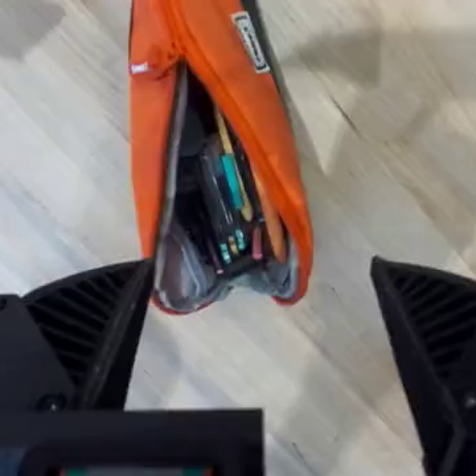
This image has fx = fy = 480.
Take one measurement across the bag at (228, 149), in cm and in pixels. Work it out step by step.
True size ~ 10.3 cm
Opposite edges: (132, 160), (294, 143)
Size in the image = sqrt((294 - 132)**2 + (160 - 143)**2) = 163 px
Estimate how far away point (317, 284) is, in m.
0.388
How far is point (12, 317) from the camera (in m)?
0.139
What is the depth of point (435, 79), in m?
0.328
